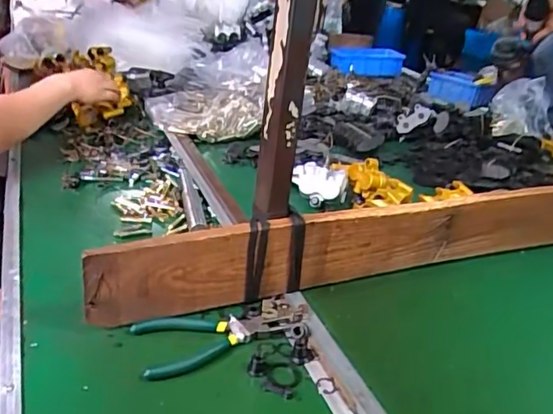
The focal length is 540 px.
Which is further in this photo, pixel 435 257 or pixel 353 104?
pixel 353 104

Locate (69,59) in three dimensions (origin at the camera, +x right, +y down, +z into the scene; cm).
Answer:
(-45.5, -32.5, 118.8)

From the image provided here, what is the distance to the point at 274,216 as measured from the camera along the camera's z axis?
0.58 m

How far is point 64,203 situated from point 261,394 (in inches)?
17.05

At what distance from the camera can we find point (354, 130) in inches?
40.85

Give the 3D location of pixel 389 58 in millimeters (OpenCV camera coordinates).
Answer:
(331, -437, 1590)

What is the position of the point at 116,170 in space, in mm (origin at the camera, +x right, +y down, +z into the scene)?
(-250, -58, 843)

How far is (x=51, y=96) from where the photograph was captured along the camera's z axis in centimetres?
81.4

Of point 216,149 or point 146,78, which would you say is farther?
point 146,78

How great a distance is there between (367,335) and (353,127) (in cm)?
56.3

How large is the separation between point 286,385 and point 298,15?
337mm

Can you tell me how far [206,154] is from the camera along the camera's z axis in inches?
37.15

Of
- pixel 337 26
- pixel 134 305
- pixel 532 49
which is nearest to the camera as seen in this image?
pixel 134 305

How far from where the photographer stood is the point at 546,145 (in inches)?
44.36

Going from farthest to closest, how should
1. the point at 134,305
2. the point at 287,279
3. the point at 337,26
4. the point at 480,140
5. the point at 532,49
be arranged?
the point at 337,26 > the point at 532,49 > the point at 480,140 > the point at 287,279 > the point at 134,305

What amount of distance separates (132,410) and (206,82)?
839 mm

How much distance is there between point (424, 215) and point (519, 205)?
0.15m

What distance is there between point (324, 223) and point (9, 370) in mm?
332

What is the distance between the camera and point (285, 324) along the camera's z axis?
1.843ft

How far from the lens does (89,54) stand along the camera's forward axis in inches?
46.84

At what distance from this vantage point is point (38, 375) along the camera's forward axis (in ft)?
1.56

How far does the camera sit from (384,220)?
0.62 metres
